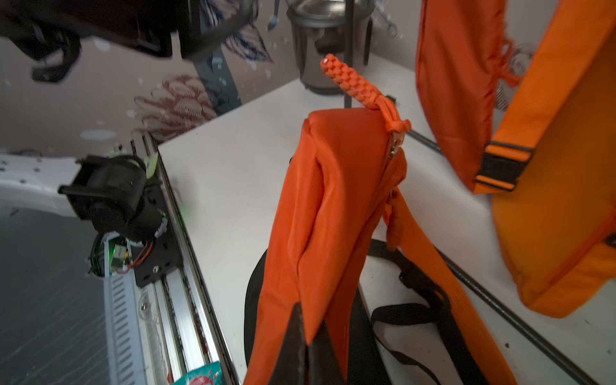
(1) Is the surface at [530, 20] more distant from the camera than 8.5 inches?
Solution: yes
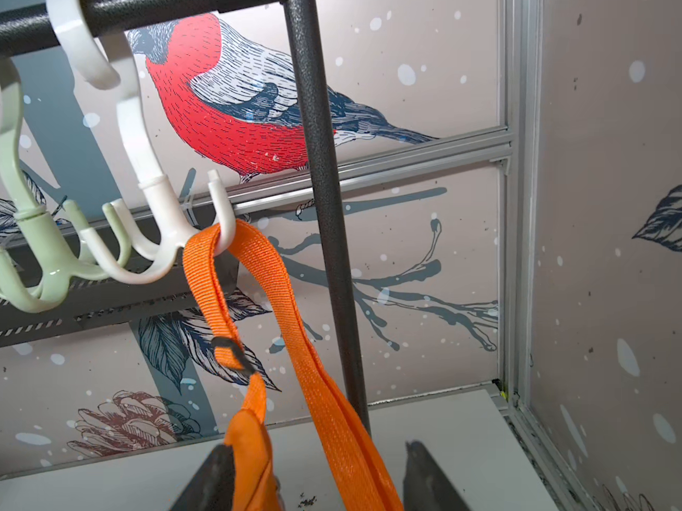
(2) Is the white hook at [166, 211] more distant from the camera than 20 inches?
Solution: no
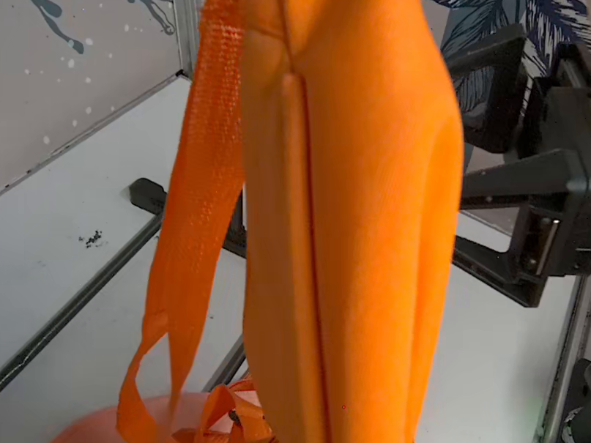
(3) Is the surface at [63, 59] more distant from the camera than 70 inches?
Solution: no
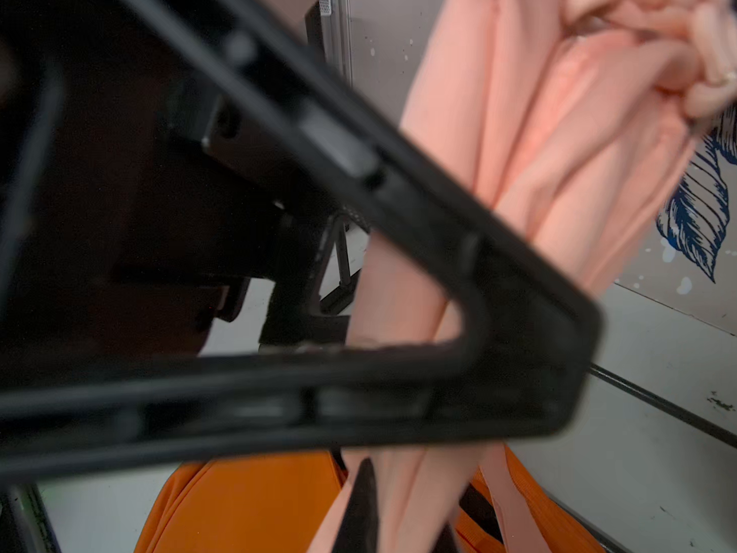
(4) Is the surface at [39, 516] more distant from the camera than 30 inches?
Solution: no
